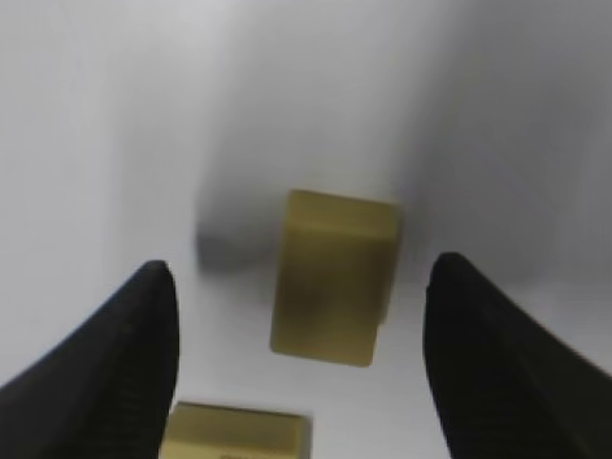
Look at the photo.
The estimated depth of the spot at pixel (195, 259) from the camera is 13.6 cm.
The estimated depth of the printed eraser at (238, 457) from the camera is 15.1 cm.
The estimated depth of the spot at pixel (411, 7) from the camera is 10.2 cm.
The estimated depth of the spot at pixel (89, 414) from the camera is 7.8 cm.
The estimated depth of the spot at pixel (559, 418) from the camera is 7.2 cm.
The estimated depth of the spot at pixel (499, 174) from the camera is 11.8 cm.
